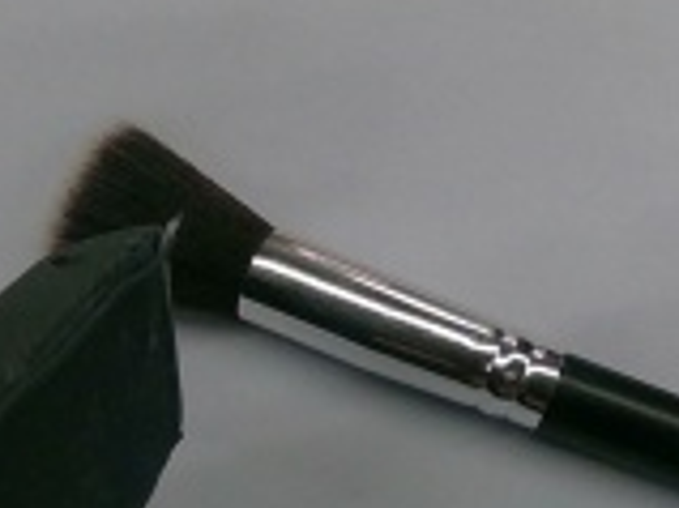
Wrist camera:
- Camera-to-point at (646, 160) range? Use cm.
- That's 15.7 centimeters.
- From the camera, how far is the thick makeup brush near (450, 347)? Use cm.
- 13.1 centimeters.
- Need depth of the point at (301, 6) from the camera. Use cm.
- About 17.5 centimeters.
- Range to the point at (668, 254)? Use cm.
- It's 14.8 centimeters away.
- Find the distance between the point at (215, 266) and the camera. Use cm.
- Close to 13.4 centimeters.
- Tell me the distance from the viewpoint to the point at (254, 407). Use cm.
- Maybe 13.6 centimeters.
